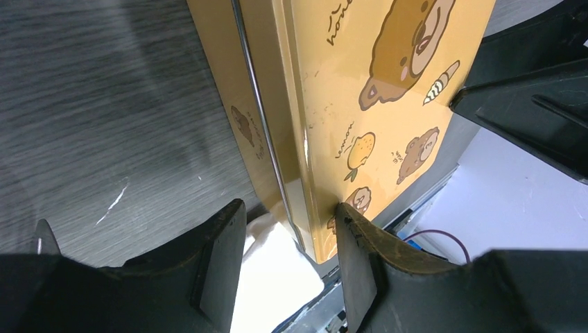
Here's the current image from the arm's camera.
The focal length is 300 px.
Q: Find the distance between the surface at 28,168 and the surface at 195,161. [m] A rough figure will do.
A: 0.06 metres
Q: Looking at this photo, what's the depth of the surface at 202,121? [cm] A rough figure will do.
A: 14 centimetres
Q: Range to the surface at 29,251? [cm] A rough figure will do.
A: 12 centimetres
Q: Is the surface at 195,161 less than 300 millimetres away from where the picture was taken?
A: yes
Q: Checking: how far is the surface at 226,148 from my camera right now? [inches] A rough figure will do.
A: 6 inches
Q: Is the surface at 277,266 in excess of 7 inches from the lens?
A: yes
